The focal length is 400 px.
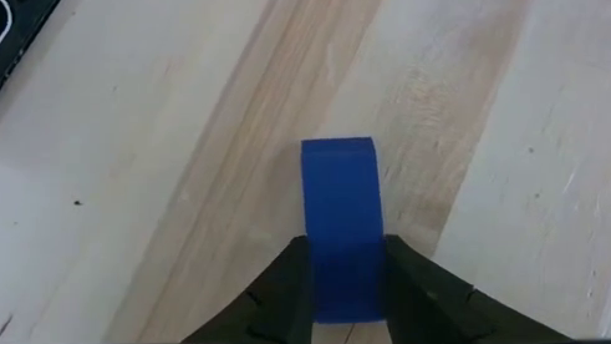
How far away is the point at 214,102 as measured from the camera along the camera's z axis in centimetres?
11.0

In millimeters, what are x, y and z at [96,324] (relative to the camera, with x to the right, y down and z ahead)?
(-52, 38, 100)

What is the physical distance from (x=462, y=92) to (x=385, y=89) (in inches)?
0.79

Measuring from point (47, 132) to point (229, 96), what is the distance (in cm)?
5.1

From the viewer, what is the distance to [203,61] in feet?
0.370

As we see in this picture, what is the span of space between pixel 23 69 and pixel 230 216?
74 millimetres

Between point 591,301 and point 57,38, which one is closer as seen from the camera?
point 591,301

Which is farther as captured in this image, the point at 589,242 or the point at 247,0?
the point at 247,0

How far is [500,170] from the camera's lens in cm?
10.1

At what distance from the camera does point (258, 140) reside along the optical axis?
0.107 meters

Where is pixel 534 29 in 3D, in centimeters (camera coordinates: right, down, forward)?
(6.1, -3.8, 10.7)

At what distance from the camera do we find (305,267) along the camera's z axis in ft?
0.282

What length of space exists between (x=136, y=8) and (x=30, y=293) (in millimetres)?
81

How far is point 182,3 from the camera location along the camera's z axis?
4.58 inches

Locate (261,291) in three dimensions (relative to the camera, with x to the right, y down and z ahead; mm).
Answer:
(-8, 22, 74)

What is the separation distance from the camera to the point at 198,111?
0.361ft

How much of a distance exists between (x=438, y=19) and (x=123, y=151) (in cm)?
9.2

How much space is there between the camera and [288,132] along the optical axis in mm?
107

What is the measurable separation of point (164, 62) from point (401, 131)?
6.7cm

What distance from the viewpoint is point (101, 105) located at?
4.42 inches

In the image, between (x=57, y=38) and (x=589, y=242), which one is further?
(x=57, y=38)
